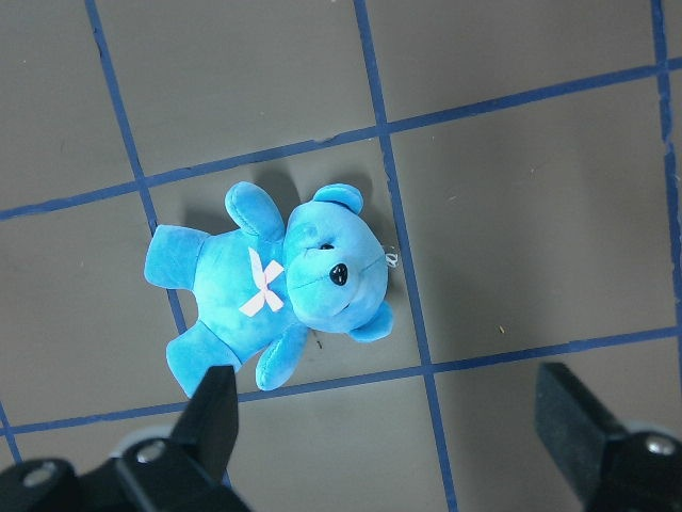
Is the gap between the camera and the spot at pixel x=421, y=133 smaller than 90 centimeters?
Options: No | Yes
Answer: Yes
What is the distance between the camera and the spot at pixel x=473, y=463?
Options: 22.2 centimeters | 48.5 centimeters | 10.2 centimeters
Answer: 48.5 centimeters
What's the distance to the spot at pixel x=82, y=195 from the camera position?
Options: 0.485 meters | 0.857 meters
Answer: 0.485 meters
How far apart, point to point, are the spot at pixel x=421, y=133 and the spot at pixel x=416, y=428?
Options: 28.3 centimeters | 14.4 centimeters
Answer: 28.3 centimeters
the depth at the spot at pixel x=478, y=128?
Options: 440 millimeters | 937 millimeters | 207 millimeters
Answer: 440 millimeters
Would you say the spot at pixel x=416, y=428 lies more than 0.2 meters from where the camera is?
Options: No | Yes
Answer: Yes
